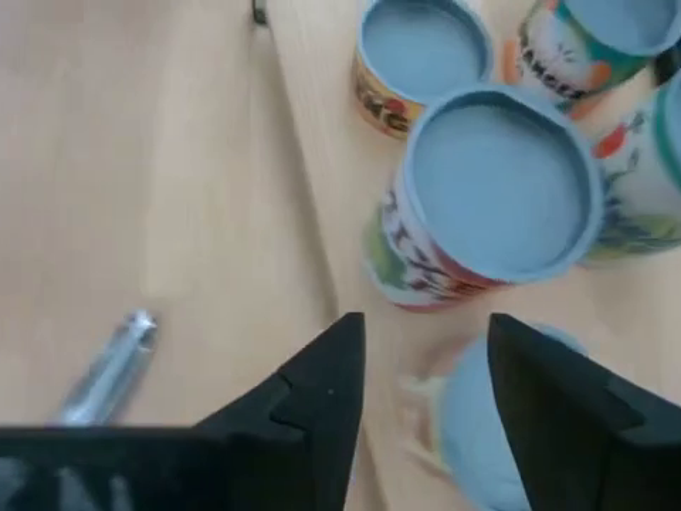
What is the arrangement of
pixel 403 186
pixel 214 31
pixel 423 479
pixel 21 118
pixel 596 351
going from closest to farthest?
pixel 403 186 → pixel 423 479 → pixel 596 351 → pixel 21 118 → pixel 214 31

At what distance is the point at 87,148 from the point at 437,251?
208 mm

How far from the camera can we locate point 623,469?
51mm

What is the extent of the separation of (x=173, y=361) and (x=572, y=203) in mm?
194

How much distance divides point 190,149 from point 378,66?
11.8 centimetres

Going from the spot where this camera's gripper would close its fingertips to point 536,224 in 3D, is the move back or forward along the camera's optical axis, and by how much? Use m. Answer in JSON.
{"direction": "forward", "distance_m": 0.031}

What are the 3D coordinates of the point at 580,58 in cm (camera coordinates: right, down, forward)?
(10.7, -8.7, 19.3)

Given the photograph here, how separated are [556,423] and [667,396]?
199 mm

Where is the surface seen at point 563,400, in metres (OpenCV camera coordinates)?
(0.033, 0.021, 0.064)

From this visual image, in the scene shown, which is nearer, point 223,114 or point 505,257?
point 505,257

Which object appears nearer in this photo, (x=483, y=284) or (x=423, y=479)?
(x=483, y=284)

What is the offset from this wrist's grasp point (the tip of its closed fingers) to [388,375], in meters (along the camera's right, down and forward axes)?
(0.000, 0.034, 0.090)

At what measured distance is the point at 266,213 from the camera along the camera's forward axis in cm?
25.6

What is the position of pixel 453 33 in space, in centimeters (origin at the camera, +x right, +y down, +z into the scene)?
(5.2, -10.1, 20.5)

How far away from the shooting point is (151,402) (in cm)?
22.8

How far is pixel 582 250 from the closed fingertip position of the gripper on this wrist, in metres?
0.058

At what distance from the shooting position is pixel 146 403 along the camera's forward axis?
8.96 inches

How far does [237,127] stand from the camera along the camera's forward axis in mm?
266

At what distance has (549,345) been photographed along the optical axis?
0.261 feet

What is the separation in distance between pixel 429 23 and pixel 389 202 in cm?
10.2

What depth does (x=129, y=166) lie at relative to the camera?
253 millimetres

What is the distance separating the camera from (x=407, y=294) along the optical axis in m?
0.184

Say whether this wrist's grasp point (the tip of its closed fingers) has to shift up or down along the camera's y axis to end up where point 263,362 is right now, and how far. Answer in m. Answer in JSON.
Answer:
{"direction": "down", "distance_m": 0.036}

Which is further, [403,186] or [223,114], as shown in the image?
[223,114]

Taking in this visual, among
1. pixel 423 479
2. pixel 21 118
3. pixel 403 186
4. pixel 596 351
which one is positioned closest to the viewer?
pixel 403 186

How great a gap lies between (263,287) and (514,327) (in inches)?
6.89

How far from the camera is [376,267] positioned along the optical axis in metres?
0.194
